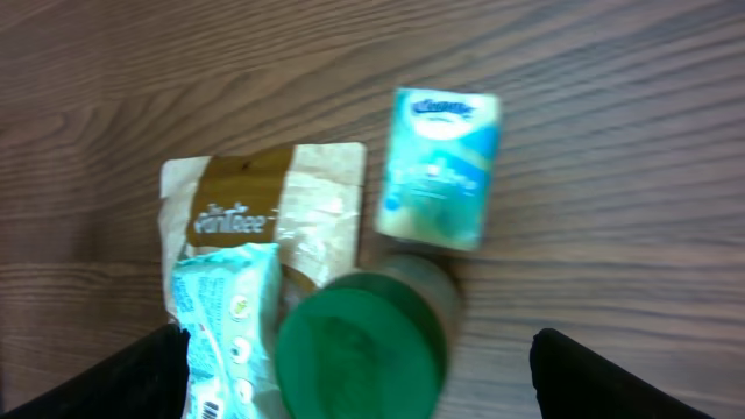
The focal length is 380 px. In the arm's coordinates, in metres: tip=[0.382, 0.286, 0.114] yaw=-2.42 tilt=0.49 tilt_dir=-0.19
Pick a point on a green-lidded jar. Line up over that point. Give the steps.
Green-lidded jar: at (366, 338)
Spot straight below the gripper: (409, 295)
Offset right in the image ≈ -0.013 m
Offset up in the image ≈ -0.015 m
Image right, in the arm's axes = (cos(yaw), sin(yaw)) = (cos(-2.42), sin(-2.42)) = (-0.751, -0.661)
Image up, in the arm's axes = (-sin(yaw), cos(yaw)) = (0.661, -0.751)
Move = offset right · image right + offset up · image up = -0.013 · (-0.751, -0.661) + (-0.015) · (0.661, -0.751) = (0.000, 0.020) m
Goal = tip + move = (0.382, 0.286) + (0.000, 0.020) = (0.382, 0.306) m
Length of the move = √(0.000² + 0.020²) = 0.02000 m
Lined up already (within 0.02 m)? 0.02000 ≥ 0.02, so no
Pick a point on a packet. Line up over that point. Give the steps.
Packet: at (444, 141)
Spot straight below the gripper: (409, 295)
Offset right in the image ≈ 0.007 m
Offset up in the image ≈ 0.062 m
Image right, in the arm's axes = (cos(yaw), sin(yaw)) = (cos(-2.42), sin(-2.42)) = (-0.751, -0.661)
Image up, in the arm's axes = (-sin(yaw), cos(yaw)) = (0.661, -0.751)
Move = offset right · image right + offset up · image up = 0.007 · (-0.751, -0.661) + 0.062 · (0.661, -0.751) = (0.036, -0.051) m
Goal = tip + move = (0.382, 0.286) + (0.036, -0.051) = (0.418, 0.235) m
Length of the move = √(0.036² + (-0.051)²) = 0.062 m
Lined up already (within 0.02 m)? 0.062 ≥ 0.02, so no
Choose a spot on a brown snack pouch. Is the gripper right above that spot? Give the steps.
Brown snack pouch: at (277, 196)
Spot straight below the gripper: (409, 295)
Offset right in the image ≈ -0.088 m
Offset up in the image ≈ 0.035 m
Image right, in the arm's axes = (cos(yaw), sin(yaw)) = (cos(-2.42), sin(-2.42)) = (-0.751, -0.661)
Image up, in the arm's axes = (-sin(yaw), cos(yaw)) = (0.661, -0.751)
Move = offset right · image right + offset up · image up = -0.088 · (-0.751, -0.661) + 0.035 · (0.661, -0.751) = (0.089, 0.032) m
Goal = tip + move = (0.382, 0.286) + (0.089, 0.032) = (0.471, 0.318) m
Length of the move = √(0.089² + 0.032²) = 0.095 m
Lined up (within 0.02 m)? 0.095 ≥ 0.02, so no
